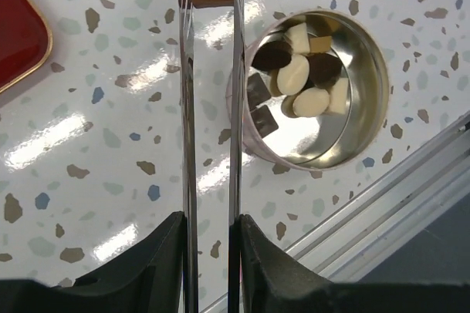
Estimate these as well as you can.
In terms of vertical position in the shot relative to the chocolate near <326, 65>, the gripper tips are further down.
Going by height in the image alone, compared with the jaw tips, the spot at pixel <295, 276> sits lower.
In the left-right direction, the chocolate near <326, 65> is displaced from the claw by 0.102 m right.
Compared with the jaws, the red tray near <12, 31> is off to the left.
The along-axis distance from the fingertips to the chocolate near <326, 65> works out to 0.177 m.
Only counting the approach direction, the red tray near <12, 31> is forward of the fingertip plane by 0.171 m.
